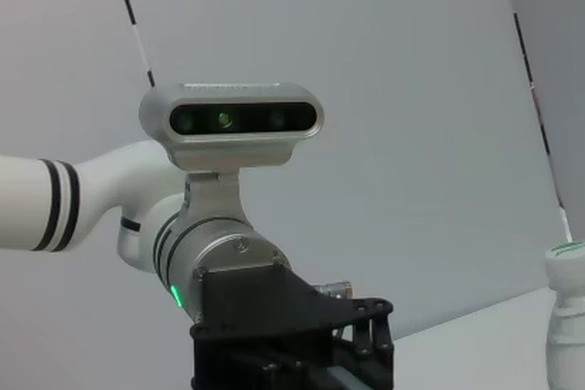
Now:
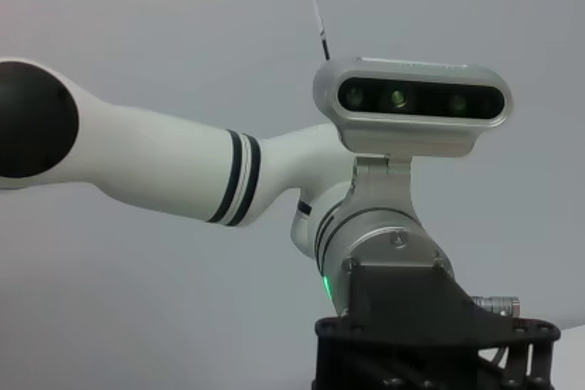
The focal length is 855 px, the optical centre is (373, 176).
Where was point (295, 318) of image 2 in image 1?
[135, 348]
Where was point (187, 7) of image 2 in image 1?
[1, 42]
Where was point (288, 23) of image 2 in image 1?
[109, 54]
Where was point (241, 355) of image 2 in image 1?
out of view
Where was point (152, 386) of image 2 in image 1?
out of view
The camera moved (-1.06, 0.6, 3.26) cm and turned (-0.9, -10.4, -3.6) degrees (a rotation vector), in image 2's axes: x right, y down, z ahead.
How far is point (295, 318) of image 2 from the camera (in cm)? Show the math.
Same point in image 1: (135, 348)
Lens distortion: small
With the camera's turn undone = (135, 348) rotated by (0.9, 10.4, 3.6) degrees = (287, 319)
Parallax in x = 287 - 295 = -8 px, too small to triangulate
Estimated depth: about 86.4 cm
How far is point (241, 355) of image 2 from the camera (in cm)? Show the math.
Same point in image 1: out of view, so can't triangulate
Estimated depth: about 86.2 cm
